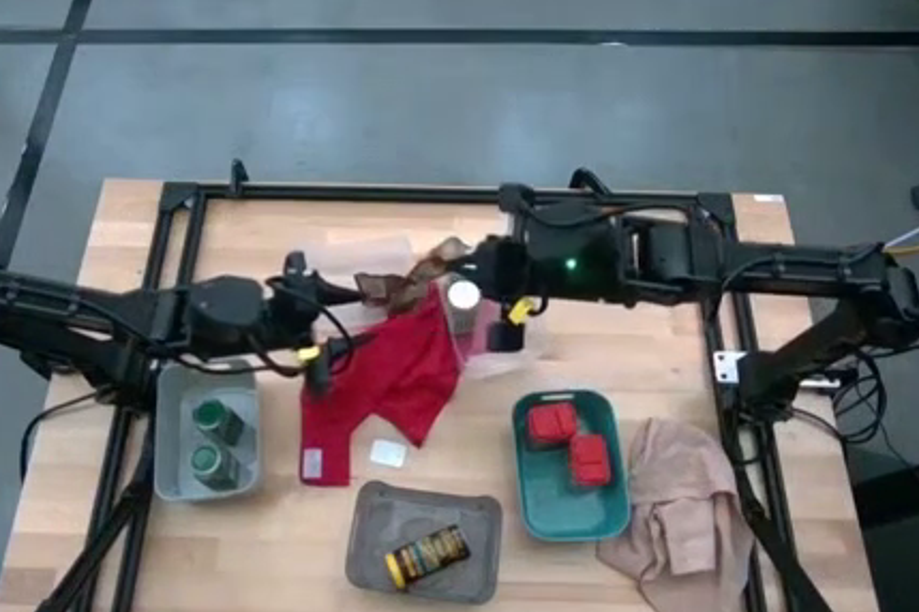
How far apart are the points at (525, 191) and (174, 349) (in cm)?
42.0
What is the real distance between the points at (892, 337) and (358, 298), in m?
0.587
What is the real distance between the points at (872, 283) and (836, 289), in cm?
3.0
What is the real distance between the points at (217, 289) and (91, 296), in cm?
15.0
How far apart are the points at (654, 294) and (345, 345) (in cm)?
37.4
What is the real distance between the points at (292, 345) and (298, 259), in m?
0.107
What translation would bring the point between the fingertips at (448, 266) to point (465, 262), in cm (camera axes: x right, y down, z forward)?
1.9, -0.3, -2.5
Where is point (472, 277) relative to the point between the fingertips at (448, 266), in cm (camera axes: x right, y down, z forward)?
2.5, 1.4, -3.3
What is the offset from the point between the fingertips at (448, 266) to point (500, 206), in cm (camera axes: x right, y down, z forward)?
5.2, -5.9, -7.2
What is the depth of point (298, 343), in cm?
81.9
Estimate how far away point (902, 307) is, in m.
0.672
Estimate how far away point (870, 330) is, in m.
0.670
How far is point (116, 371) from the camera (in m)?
0.890
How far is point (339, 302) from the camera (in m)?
0.880
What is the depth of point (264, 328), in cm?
79.2
